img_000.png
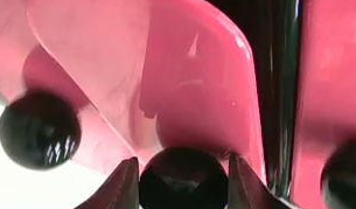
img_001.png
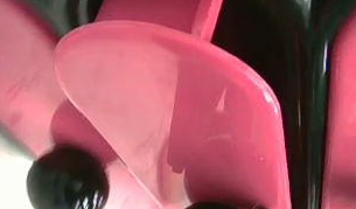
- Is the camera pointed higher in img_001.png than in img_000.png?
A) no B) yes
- B) yes
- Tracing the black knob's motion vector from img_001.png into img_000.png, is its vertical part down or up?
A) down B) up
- B) up
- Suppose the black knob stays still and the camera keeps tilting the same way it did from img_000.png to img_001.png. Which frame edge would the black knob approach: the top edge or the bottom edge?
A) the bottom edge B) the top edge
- A) the bottom edge
